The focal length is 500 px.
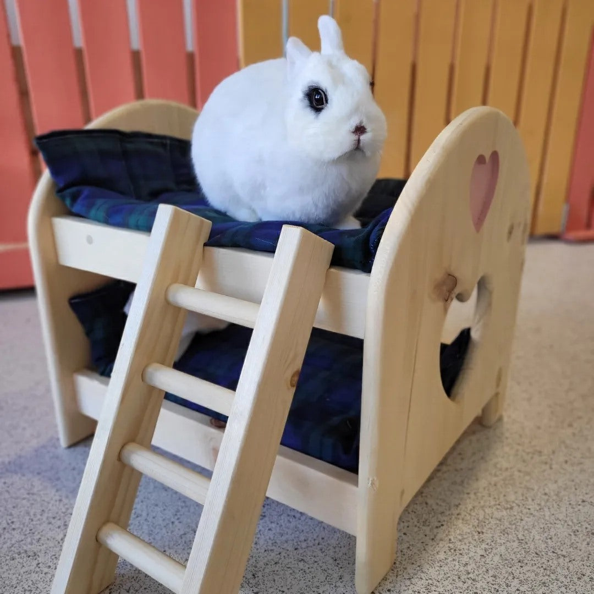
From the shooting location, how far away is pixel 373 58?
7.13 feet

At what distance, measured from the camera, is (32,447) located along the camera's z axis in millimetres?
1115

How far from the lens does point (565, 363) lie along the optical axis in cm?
147

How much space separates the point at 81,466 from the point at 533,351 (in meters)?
1.29

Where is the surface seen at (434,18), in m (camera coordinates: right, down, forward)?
(0.60, -1.21, 2.20)

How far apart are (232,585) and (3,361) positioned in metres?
1.16

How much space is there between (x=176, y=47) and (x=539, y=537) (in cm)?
190

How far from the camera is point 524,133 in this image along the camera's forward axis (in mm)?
2600

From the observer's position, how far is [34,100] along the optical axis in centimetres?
179

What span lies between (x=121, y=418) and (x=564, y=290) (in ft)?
6.28

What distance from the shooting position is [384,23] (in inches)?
82.7

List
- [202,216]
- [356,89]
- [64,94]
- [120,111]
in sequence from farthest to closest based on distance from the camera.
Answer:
[64,94] → [120,111] → [202,216] → [356,89]

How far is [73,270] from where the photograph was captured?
3.45 feet

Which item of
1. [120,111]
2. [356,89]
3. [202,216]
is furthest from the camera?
[120,111]

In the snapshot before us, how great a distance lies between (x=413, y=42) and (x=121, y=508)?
2195 mm

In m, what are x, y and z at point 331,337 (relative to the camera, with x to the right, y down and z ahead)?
(0.08, 0.09, 1.15)

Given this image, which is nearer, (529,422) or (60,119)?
(529,422)

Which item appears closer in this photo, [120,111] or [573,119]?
[120,111]

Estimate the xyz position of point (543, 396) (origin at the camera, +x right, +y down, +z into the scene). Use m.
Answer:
(0.64, 0.26, 1.31)

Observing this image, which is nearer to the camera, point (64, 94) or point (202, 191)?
point (202, 191)

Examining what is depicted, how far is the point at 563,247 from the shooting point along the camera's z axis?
2715mm

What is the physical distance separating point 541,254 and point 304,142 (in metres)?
2.21

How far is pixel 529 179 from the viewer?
1005 millimetres
